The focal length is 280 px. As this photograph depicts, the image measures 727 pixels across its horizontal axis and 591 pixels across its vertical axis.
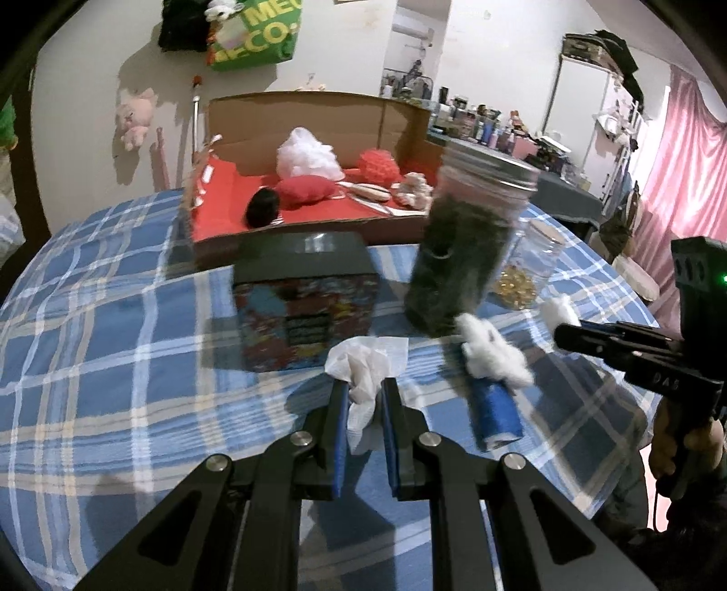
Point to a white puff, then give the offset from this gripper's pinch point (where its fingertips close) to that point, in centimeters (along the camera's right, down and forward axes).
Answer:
[309, 154], offset (-7.1, -24.1, 18.0)

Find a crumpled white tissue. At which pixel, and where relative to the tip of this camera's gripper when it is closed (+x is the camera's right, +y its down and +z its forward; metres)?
[363, 363], offset (0.000, -0.012, -0.002)

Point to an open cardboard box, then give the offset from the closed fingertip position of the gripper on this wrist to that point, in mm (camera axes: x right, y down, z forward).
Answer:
[317, 122], offset (-73, -336, 226)

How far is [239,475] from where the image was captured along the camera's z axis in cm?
6.5

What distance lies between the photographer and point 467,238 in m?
0.145

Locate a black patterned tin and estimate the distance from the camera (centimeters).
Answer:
(304, 299), 12.4 centimeters

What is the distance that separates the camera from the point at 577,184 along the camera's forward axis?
1105 millimetres

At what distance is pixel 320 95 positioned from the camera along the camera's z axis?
1.061 feet

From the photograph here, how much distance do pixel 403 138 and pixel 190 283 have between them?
433mm

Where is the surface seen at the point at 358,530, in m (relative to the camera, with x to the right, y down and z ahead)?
(-0.003, 0.096, 0.098)

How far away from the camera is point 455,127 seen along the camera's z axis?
1.020 metres

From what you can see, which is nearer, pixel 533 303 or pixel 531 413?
pixel 531 413

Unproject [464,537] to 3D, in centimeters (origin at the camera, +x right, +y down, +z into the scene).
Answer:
(2.1, 4.6, 4.2)

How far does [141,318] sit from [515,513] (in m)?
0.233

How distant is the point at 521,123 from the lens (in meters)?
1.227

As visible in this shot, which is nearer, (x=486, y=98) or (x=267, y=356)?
(x=267, y=356)

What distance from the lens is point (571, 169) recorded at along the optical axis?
1.086 meters

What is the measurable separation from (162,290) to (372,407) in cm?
17.6

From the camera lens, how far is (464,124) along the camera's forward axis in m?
1.037

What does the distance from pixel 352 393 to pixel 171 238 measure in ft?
0.821

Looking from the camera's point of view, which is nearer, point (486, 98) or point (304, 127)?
point (304, 127)
